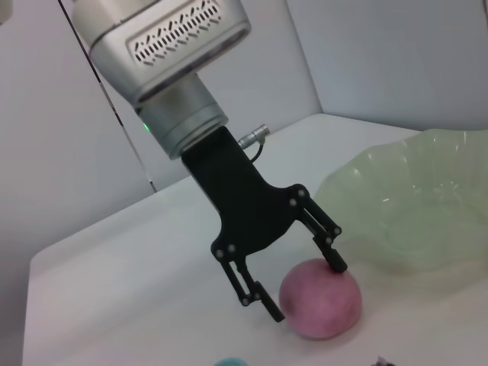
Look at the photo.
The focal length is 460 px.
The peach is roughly 0.064 m across.
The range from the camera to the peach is 0.363 m.
